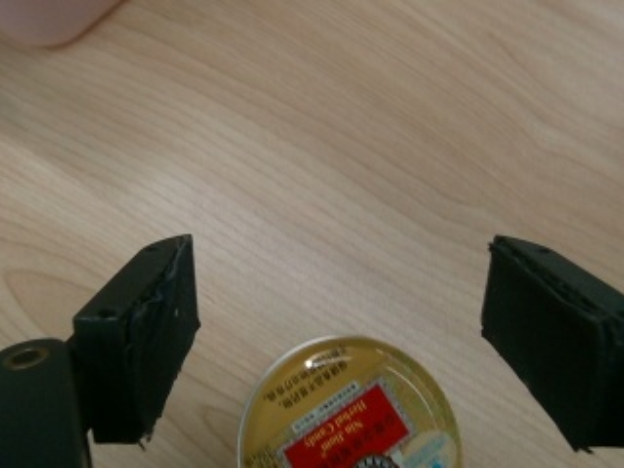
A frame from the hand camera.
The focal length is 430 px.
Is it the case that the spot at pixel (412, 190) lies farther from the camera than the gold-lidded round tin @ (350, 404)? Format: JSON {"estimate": true}
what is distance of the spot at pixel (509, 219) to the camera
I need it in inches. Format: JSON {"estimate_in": 7.5}
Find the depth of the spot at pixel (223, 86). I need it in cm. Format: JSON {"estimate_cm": 19.3}
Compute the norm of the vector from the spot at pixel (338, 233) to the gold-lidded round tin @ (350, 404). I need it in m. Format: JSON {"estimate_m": 0.072}
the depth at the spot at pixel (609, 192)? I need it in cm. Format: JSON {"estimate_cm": 20.3}
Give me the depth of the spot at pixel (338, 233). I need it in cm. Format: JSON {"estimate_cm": 17.8}
